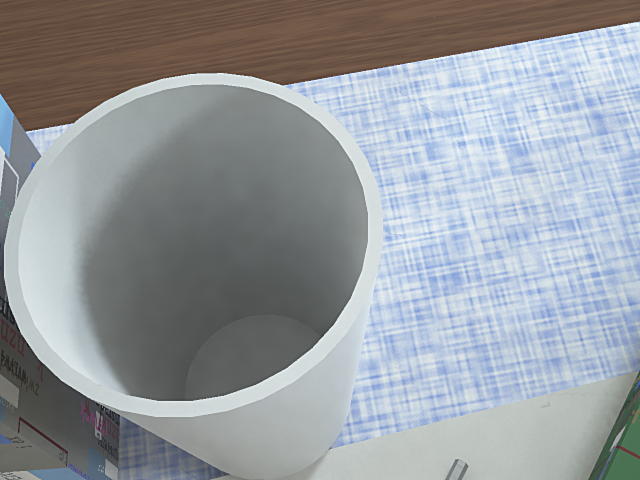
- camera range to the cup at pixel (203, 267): 26.3 centimetres.
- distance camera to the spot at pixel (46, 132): 33.8 centimetres.
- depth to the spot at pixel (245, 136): 21.7 centimetres.
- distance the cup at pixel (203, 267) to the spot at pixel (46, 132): 11.1 centimetres.
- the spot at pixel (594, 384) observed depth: 28.0 centimetres.
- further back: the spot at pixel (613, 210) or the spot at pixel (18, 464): The spot at pixel (613, 210).
